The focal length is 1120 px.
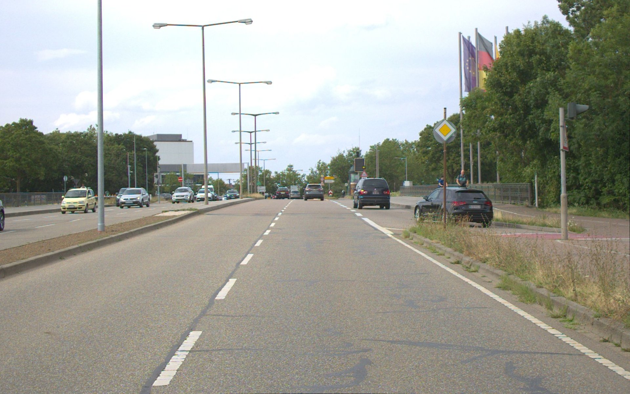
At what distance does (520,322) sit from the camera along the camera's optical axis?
40.5ft

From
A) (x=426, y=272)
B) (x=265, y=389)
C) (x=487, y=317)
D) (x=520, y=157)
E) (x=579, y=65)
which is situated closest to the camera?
(x=265, y=389)

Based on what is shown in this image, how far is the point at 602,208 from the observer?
45899 mm

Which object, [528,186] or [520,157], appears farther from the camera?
[520,157]

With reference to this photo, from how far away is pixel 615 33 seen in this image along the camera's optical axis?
142 feet

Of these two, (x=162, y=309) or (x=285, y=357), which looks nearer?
(x=285, y=357)

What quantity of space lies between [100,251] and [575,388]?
16.4m

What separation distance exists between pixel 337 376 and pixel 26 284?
859cm

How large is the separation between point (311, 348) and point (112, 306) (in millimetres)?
4047

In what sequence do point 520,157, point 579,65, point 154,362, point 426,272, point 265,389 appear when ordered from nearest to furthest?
1. point 265,389
2. point 154,362
3. point 426,272
4. point 579,65
5. point 520,157

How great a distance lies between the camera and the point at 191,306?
13637mm

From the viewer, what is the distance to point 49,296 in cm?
1475

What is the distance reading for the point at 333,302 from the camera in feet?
46.3

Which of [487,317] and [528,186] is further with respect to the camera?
[528,186]

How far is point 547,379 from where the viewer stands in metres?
8.85

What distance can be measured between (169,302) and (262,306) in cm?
128

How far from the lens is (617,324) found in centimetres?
1106

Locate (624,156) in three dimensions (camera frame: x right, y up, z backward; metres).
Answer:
(12.25, 1.42, -44.11)

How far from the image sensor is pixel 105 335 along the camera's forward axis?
1116 cm

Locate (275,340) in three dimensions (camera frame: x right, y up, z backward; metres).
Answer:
(-0.37, -1.42, -10.96)

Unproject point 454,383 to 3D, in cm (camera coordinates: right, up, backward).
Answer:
(110, -147, -872)

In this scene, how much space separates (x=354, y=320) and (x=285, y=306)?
1546mm

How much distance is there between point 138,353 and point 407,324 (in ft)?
10.9
